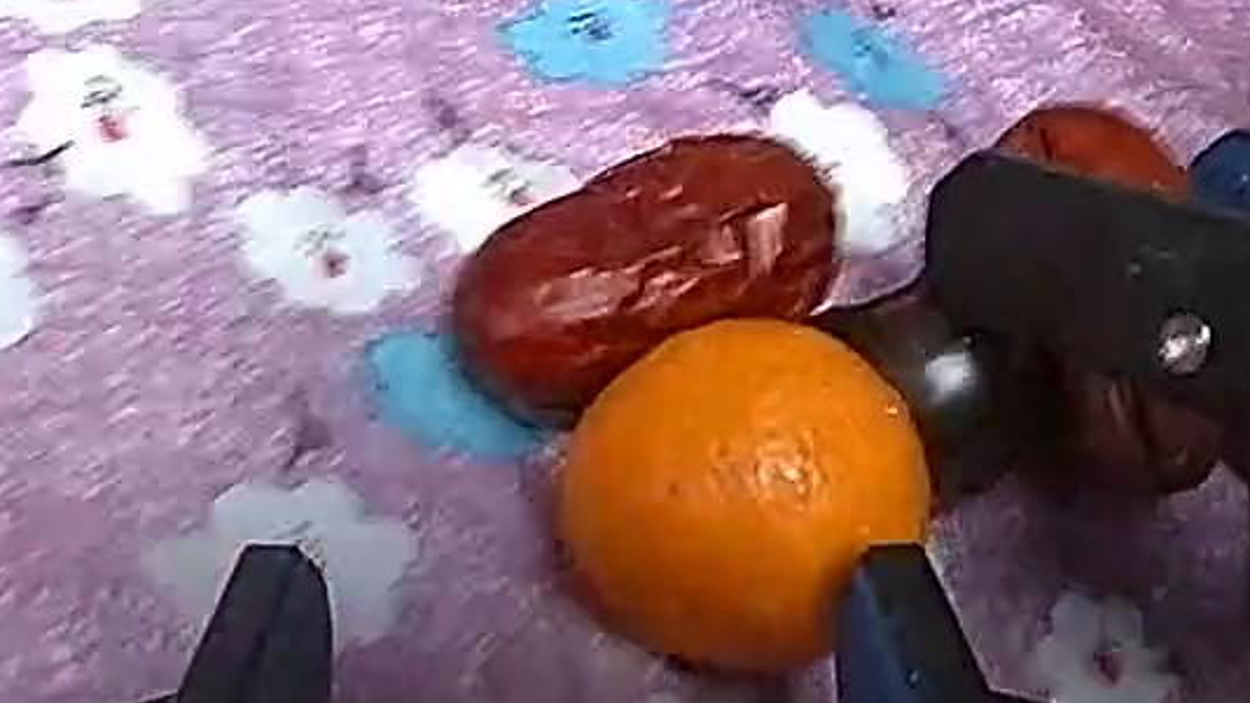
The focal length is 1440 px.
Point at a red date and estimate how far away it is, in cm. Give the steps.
Location: (674, 241)
Edge pixels: (458, 343), (830, 192)
Size in pixels = sqrt((830 - 458)**2 + (343 - 192)**2) = 401 px
Real size ~ 4.4 cm
Depth = focal length * real size / size in pixels = 1440 * 4.4 / 401 = 15.8 cm
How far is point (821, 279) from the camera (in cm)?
15.6
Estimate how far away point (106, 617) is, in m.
0.137
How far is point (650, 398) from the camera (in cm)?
13.4
